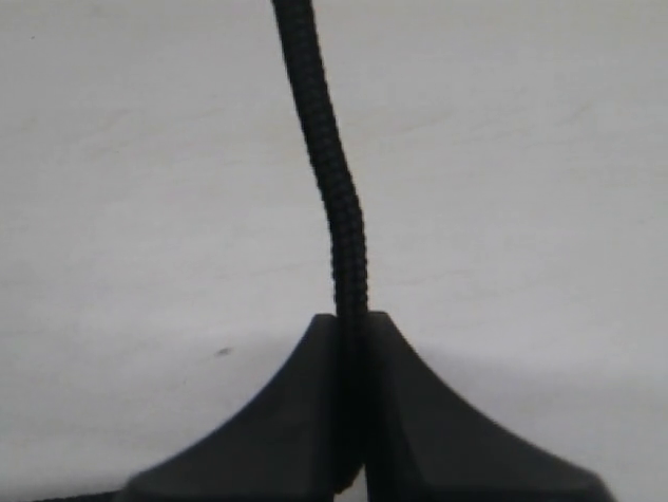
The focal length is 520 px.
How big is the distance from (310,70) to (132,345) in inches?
4.35

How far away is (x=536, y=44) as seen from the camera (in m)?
0.18

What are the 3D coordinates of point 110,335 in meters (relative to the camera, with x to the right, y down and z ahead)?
(-0.071, 0.027, 0.167)

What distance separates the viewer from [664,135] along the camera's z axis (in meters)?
0.17

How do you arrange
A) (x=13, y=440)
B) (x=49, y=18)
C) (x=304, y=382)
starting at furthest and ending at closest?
(x=49, y=18), (x=13, y=440), (x=304, y=382)

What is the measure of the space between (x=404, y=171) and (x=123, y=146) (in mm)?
99

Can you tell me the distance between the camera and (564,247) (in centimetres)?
16.6

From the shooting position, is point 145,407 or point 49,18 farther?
point 49,18

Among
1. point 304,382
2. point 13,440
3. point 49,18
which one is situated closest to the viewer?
point 304,382

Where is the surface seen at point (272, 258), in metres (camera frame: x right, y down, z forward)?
(-0.020, 0.002, 0.171)

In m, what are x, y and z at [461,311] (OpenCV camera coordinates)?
(0.040, 0.019, 0.163)

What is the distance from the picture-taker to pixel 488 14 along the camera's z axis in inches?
7.44

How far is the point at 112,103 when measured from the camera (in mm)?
188

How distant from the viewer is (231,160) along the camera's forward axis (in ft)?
0.59

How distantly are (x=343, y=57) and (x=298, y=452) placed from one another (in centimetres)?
15.7

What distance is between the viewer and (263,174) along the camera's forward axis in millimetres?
178

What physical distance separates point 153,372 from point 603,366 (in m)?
0.14

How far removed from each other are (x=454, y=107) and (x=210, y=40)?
0.307 feet

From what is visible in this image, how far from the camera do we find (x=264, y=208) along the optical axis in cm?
17.5

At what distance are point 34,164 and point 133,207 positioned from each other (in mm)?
41

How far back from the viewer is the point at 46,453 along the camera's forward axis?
159 mm

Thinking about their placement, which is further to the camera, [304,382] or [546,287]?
[546,287]
